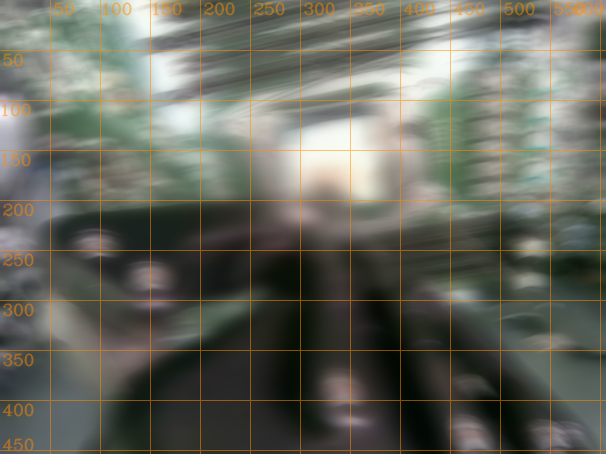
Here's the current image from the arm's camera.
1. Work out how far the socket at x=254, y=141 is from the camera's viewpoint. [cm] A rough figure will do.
18
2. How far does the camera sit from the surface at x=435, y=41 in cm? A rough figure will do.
16
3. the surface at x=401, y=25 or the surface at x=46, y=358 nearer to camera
surface at x=46, y=358
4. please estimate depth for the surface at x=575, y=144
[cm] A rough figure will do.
18
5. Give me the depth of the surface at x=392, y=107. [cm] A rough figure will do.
17
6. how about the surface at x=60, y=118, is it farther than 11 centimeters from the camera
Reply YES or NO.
YES
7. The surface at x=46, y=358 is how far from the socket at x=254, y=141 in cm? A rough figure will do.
12
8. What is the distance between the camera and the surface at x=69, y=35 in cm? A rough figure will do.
16
